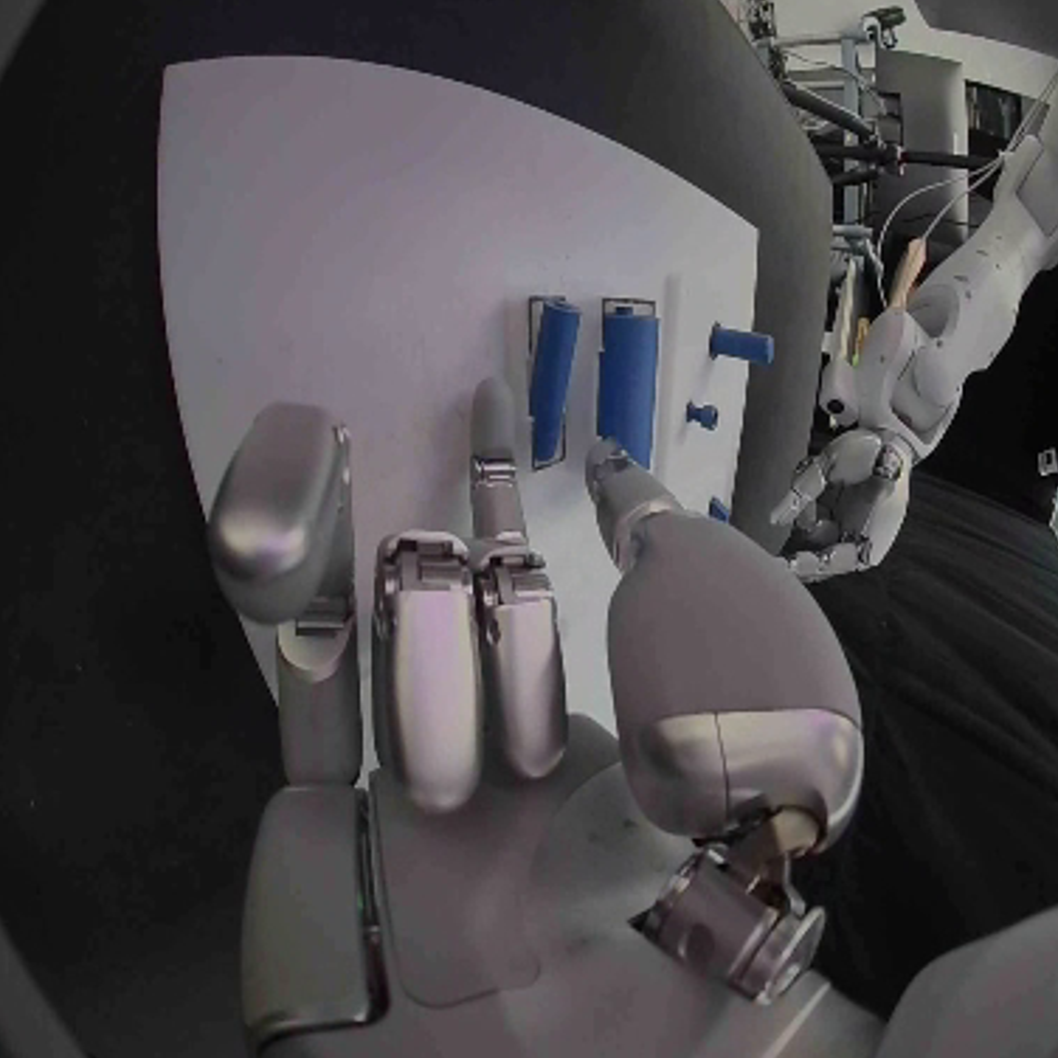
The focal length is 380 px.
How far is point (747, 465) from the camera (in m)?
0.387
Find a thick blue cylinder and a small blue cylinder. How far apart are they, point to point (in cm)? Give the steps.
Thick blue cylinder: at (628, 358), depth ≈ 15.4 cm
Small blue cylinder: at (555, 353), depth ≈ 13.5 cm
Gap across the image ≈ 3.1 cm
Depth gap = 15.4 - 13.5 = 1.9 cm
Straight-line distance = √(gap across the image² + depth gap²) = √(3.1² + 1.9²) = 3.6 cm
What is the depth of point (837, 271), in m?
1.264
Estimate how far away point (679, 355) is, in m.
0.221
